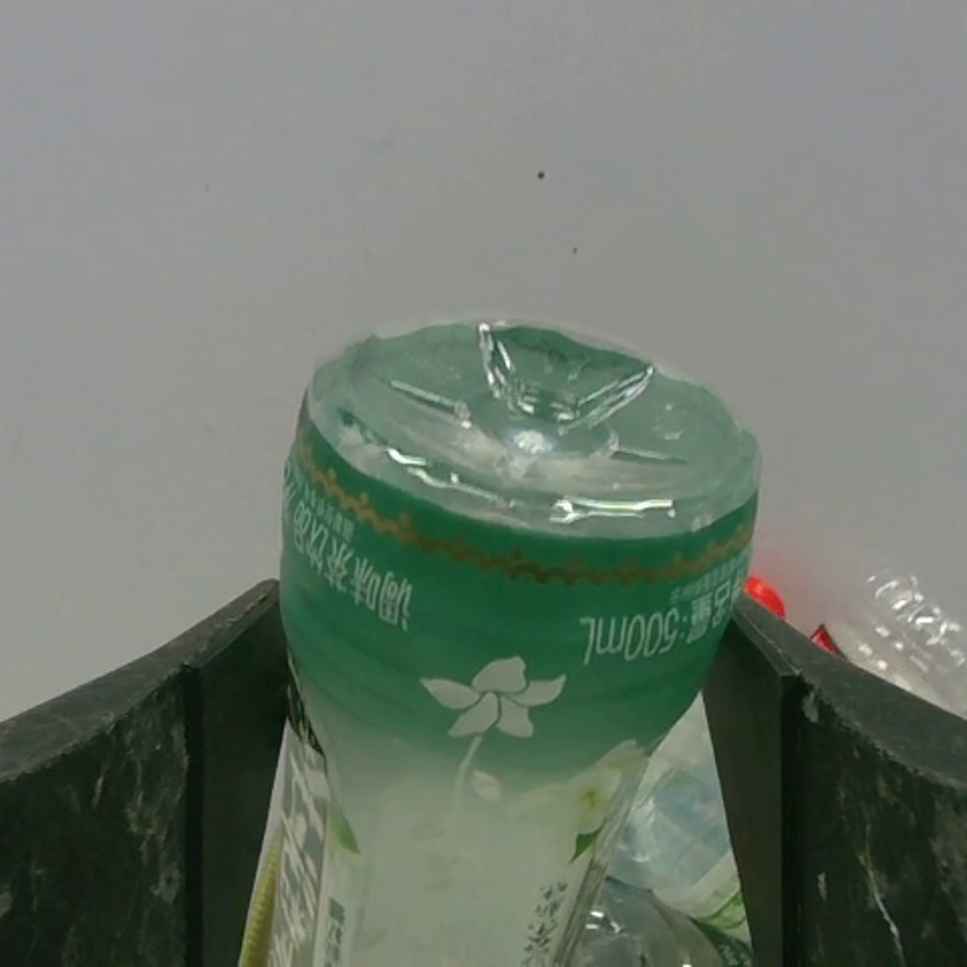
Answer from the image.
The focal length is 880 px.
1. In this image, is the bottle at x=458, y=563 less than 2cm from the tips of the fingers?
No
